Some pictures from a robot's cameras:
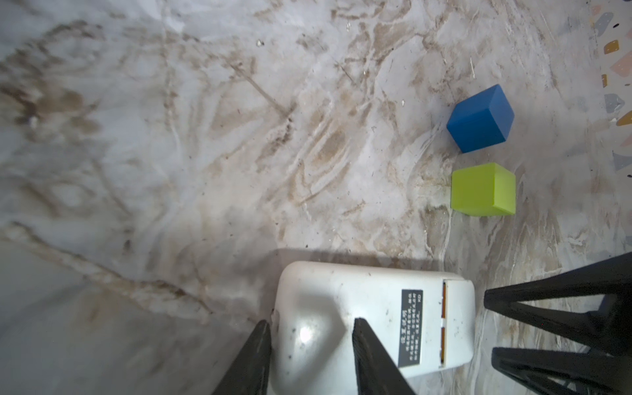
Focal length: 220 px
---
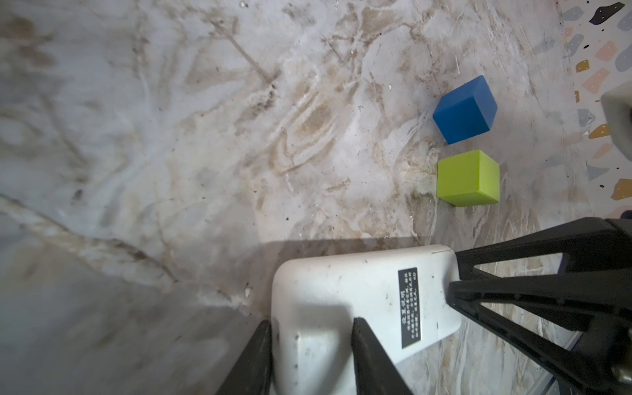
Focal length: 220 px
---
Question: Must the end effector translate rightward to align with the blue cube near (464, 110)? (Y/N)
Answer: Y

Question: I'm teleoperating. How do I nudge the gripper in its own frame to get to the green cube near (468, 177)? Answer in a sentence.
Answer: The gripper-frame move from the fingertips to the green cube near (468, 177) is 11.3 cm right, 3.5 cm up and 8.7 cm forward.

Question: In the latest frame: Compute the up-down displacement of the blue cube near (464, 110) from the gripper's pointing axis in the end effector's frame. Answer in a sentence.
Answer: Seen from the wrist camera, the blue cube near (464, 110) sits off the gripper axis vertically, at 7.4 cm up.

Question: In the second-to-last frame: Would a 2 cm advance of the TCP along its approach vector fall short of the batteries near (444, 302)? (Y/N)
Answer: Y

